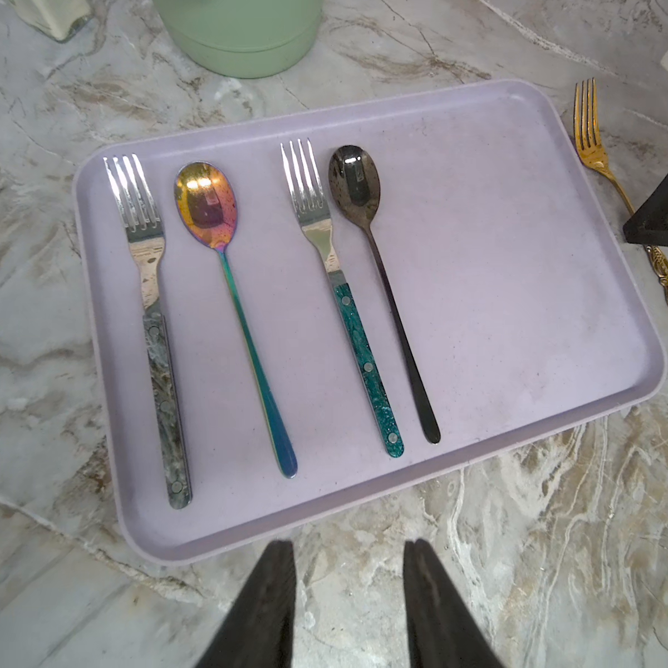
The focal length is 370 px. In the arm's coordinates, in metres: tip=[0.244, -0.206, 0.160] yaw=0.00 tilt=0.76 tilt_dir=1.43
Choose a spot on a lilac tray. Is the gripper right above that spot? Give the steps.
Lilac tray: at (520, 288)
Going straight down, the gripper lands at: (324, 497)
Error right in the image ≈ 0.146 m
Error up in the image ≈ 0.139 m
Image right, in the arm's axes = (cos(yaw), sin(yaw)) = (cos(0.00), sin(0.00)) = (1.000, 0.000)
Image up, in the arm's axes = (-sin(yaw), cos(yaw)) = (0.000, 1.000)
Move = error right × image right + error up × image up = 0.146 × (1.000, 0.000) + 0.139 × (0.000, 1.000) = (0.146, 0.139) m
Goal = tip + move = (0.244, -0.206) + (0.146, 0.139) = (0.390, -0.067) m
Length of the move = √(0.146² + 0.139²) = 0.202 m
Lined up (within 0.02 m)? 0.202 ≥ 0.02, so no
